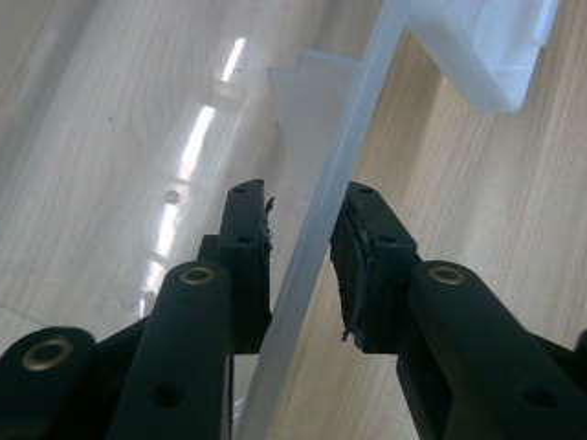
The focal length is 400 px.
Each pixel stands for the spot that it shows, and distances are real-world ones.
Going straight from point x=143, y=222 to point x=487, y=292 covers 6 inches.
Straight-line distance, point x=476, y=186 to point x=395, y=312: 4 inches.
Given point x=476, y=186 and point x=395, y=312, the farther one from the lens is point x=476, y=186.
From the lens, point x=177, y=204 is about 7 inches away.
